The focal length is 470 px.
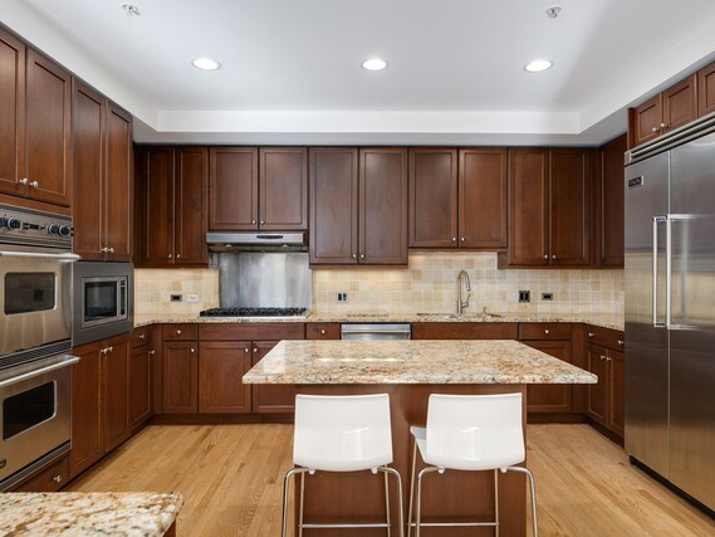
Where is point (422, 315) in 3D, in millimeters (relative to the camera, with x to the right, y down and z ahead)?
(595, 424, 4271)

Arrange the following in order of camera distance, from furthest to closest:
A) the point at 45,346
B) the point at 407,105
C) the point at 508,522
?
1. the point at 407,105
2. the point at 45,346
3. the point at 508,522

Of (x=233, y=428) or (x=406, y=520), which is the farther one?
(x=233, y=428)

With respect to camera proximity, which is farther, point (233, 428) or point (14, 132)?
point (233, 428)

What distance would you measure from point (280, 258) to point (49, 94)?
7.42 ft

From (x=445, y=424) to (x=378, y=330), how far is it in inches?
87.0

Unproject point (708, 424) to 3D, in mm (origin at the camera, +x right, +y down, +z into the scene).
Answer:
(1762, 783, 2352)

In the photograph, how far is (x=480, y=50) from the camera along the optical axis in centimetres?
276

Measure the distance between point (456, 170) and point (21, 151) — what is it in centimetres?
314

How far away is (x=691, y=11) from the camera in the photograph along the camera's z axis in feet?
7.59

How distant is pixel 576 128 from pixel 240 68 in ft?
8.74

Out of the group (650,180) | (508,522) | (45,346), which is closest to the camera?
(508,522)

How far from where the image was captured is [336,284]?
176 inches

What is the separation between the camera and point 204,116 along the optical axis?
381 centimetres

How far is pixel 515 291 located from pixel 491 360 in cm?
261

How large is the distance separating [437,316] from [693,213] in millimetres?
2101

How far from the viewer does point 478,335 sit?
3.91 metres

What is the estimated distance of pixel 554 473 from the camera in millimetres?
2934

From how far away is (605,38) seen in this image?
2.59 metres

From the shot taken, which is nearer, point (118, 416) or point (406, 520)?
point (406, 520)

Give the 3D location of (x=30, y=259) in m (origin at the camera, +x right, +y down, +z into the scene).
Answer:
(-1.60, -0.04, 2.30)

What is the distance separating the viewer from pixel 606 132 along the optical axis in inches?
149

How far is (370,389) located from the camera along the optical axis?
2.00 metres
